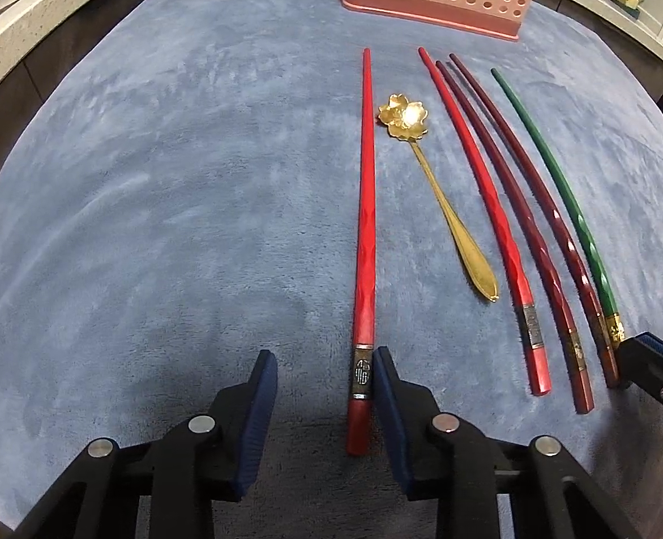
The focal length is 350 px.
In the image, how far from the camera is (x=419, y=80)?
0.201 m

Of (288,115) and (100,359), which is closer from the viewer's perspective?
(100,359)

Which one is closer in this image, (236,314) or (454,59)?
(236,314)

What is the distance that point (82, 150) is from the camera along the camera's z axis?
0.158 metres

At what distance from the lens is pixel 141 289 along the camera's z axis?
12.8cm

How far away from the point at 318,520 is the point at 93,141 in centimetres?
22.2

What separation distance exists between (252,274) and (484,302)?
0.097 metres

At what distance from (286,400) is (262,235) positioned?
0.219 feet

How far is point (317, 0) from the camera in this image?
25.2 centimetres

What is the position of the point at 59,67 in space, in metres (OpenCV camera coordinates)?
(-0.296, -0.222, 0.243)

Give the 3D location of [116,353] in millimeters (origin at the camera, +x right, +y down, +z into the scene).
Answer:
(-85, 33, 116)

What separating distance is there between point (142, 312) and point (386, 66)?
20.8 cm

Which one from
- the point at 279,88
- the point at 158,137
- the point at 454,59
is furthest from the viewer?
the point at 454,59

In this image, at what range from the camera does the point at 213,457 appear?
65 mm

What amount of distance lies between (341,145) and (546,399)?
0.504 feet

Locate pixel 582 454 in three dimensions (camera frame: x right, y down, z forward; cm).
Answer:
(11.3, 8.3, 10.9)

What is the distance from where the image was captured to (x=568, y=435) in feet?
0.373

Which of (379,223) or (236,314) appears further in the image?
(379,223)

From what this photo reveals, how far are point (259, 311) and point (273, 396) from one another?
3.5cm

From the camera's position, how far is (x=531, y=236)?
15.2cm

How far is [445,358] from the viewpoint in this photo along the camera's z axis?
0.416ft

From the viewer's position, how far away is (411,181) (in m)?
0.162

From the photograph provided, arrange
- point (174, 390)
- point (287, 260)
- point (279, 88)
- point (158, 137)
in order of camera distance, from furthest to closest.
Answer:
point (279, 88) > point (158, 137) > point (287, 260) > point (174, 390)
